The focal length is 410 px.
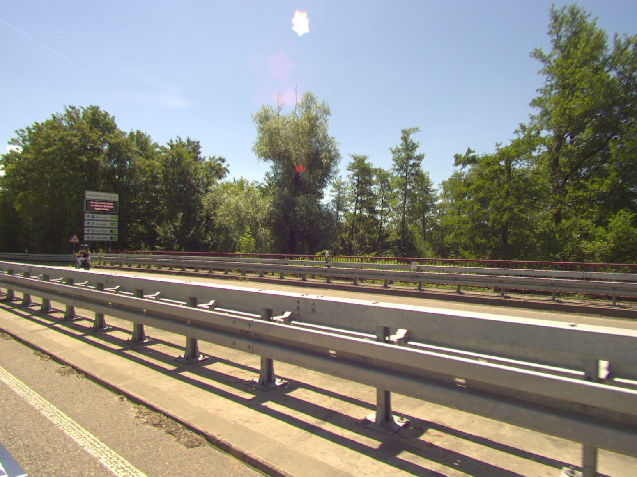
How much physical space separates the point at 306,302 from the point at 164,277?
44.4 feet

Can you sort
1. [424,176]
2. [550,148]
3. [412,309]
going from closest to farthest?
[412,309], [550,148], [424,176]

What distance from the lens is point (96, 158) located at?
3919cm

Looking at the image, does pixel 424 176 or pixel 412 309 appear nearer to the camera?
pixel 412 309

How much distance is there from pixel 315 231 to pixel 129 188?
20189 millimetres

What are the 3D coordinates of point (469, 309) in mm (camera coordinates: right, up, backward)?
(4137, -1877, -11300)

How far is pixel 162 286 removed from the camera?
16.9 m

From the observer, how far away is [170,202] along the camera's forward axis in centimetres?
3723

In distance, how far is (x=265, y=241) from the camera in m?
31.7

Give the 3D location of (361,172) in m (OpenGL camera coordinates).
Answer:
(4.09, 6.17, -39.42)

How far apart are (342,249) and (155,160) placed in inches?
931

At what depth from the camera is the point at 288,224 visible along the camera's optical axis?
36.2 m

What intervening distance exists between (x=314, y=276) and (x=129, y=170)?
101 feet

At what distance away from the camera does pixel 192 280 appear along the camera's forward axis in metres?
20.6

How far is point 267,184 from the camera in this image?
4376 centimetres

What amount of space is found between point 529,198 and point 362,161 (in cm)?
1853

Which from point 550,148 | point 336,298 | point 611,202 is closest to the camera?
point 336,298

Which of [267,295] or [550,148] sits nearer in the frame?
[267,295]

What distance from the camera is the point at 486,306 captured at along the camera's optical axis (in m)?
11.9

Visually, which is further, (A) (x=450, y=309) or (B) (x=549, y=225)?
(B) (x=549, y=225)

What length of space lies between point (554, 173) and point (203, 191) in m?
30.2

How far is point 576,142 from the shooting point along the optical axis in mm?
25756

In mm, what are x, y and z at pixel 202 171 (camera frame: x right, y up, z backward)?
(-11470, 6450, -40406)
